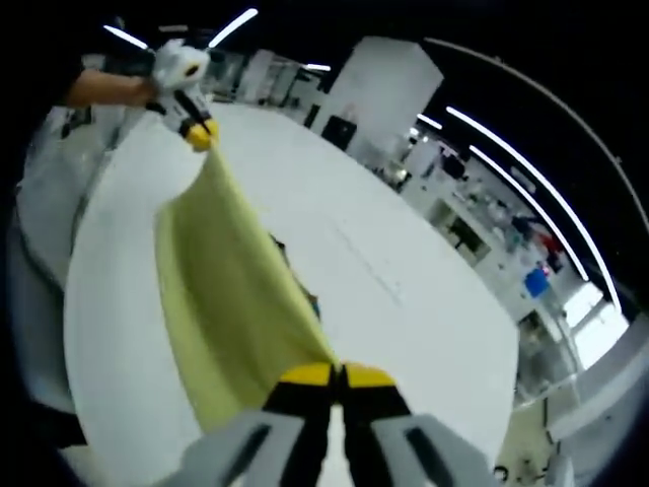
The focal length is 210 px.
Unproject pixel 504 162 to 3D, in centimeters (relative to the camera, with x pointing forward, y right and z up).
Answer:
(379.6, 451.7, 261.2)

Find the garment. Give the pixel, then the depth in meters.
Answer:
[228, 304], 0.176 meters

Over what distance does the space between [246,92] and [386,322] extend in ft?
18.113

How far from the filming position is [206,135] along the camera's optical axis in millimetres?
221

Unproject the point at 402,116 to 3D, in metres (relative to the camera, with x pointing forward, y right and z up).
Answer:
(2.417, 0.987, 2.088)

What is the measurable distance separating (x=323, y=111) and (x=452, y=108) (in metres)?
3.018

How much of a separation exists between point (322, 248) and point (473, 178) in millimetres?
5922

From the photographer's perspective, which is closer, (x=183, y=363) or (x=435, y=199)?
(x=183, y=363)

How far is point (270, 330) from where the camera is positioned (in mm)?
144

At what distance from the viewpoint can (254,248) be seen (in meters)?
0.153

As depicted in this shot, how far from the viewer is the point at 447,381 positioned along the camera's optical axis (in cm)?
31.8

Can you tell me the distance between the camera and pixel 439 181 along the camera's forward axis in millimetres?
2004

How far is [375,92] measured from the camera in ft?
6.916

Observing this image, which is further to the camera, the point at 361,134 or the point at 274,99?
the point at 274,99

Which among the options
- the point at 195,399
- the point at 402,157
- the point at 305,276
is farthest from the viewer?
the point at 402,157

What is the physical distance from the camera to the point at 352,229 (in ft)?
1.757

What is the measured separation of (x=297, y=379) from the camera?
0.086m

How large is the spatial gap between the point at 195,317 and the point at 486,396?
58.6 cm

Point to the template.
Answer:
(289, 266)

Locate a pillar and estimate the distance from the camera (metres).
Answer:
(375, 96), 2.140 metres
